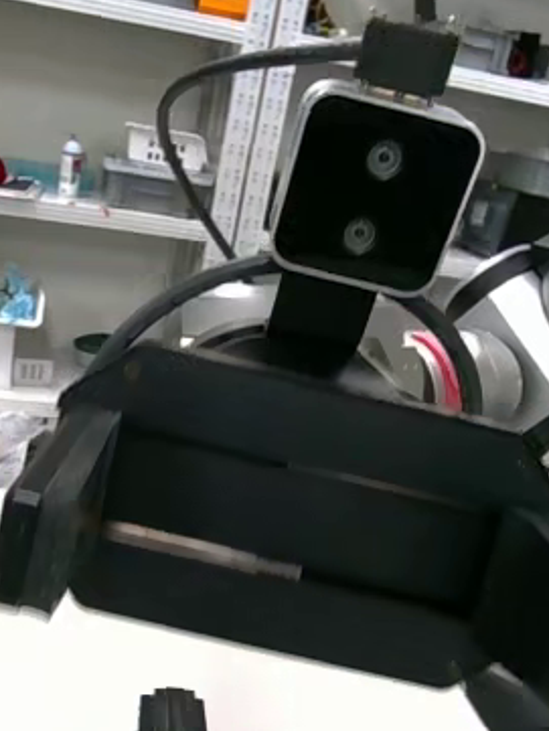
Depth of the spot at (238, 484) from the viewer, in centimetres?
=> Approx. 17.9cm
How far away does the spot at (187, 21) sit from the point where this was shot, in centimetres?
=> Approx. 247.4cm
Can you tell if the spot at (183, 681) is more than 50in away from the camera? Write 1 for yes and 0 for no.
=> 0
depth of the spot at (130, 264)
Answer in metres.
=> Approx. 3.079m
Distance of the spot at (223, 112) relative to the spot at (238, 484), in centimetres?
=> Approx. 262.8cm
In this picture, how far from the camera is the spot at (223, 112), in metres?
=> Approx. 2.666m
